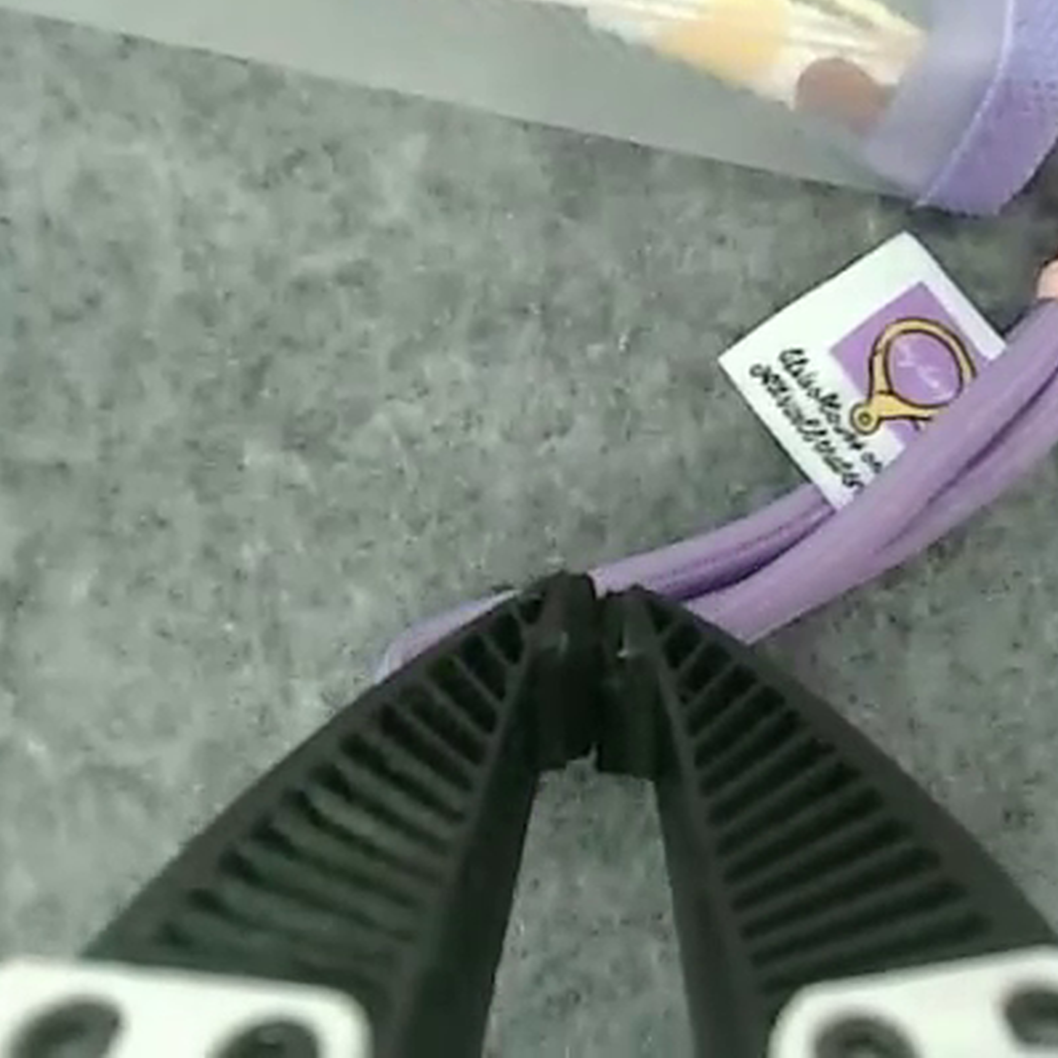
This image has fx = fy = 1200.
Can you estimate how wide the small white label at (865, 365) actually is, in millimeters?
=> 29mm.
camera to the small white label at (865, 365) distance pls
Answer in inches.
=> 5.7in.
